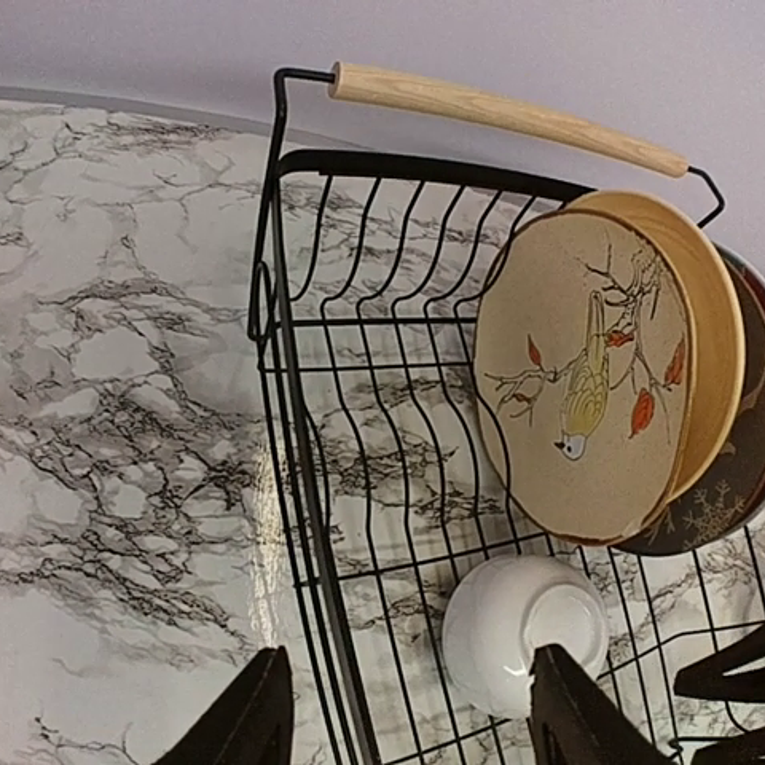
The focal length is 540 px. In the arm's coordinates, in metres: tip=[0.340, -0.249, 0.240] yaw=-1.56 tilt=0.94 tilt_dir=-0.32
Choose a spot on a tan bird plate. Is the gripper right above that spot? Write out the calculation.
Tan bird plate: at (585, 333)
Where the gripper would land: (258, 644)
Error right in the image ≈ 0.159 m
Error up in the image ≈ 0.170 m
Image right, in the arm's axes = (cos(yaw), sin(yaw)) = (cos(-1.56), sin(-1.56)) = (0.011, -1.000)
Image up, in the arm's axes = (-sin(yaw), cos(yaw)) = (1.000, 0.011)
Move = error right × image right + error up × image up = 0.159 × (0.011, -1.000) + 0.170 × (1.000, 0.011) = (0.172, -0.157) m
New position = tip + move = (0.340, -0.249) + (0.172, -0.157) = (0.512, -0.406) m
Length of the move = √(0.172² + (-0.157)²) = 0.233 m
Lined up (within 0.02 m)? 0.233 ≥ 0.02, so no
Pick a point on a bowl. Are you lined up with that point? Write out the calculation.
Bowl: at (518, 604)
Where the gripper would land: (258, 644)
Error right in the image ≈ 0.132 m
Error up in the image ≈ 0.022 m
Image right, in the arm's axes = (cos(yaw), sin(yaw)) = (cos(-1.56), sin(-1.56)) = (0.011, -1.000)
Image up, in the arm's axes = (-sin(yaw), cos(yaw)) = (1.000, 0.011)
Move = error right × image right + error up × image up = 0.132 × (0.011, -1.000) + 0.022 × (1.000, 0.011) = (0.023, -0.132) m
New position = tip + move = (0.340, -0.249) + (0.023, -0.132) = (0.363, -0.381) m
Length of the move = √(0.023² + (-0.132)²) = 0.134 m
Lined up (within 0.02 m)? 0.134 ≥ 0.02, so no
